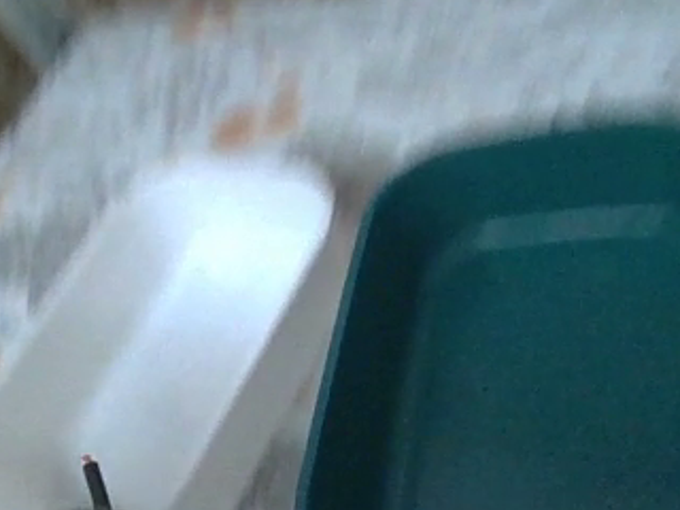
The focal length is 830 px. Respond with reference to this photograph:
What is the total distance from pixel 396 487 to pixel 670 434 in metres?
0.12

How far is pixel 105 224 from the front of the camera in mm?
502

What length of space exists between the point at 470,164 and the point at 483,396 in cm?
11.6

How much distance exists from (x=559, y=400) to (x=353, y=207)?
19.2 cm

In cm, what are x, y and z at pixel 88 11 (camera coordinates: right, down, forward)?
(-26.2, -25.2, 86.3)

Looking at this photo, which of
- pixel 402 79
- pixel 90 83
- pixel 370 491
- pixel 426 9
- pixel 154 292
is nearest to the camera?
pixel 370 491

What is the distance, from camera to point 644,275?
418 millimetres

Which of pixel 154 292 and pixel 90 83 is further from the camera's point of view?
pixel 90 83

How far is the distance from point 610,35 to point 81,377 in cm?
38.2

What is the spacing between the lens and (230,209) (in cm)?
51.5

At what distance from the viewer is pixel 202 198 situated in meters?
0.52

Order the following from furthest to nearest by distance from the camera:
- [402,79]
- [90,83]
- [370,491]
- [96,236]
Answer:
[90,83] > [402,79] > [96,236] > [370,491]

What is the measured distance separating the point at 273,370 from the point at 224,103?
311mm

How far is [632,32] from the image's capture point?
536mm

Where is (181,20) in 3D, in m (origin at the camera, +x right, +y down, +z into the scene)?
(-0.146, -0.213, 0.772)

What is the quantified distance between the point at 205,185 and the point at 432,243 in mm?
145

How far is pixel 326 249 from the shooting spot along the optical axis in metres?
0.43

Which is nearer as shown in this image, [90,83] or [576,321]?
[576,321]

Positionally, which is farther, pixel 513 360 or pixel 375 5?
pixel 375 5

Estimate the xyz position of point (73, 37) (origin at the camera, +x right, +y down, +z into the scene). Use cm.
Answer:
(-28.7, -23.4, 89.0)

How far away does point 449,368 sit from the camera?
42.3 centimetres

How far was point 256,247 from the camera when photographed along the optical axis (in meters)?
0.52

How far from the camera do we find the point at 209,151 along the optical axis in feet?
2.05
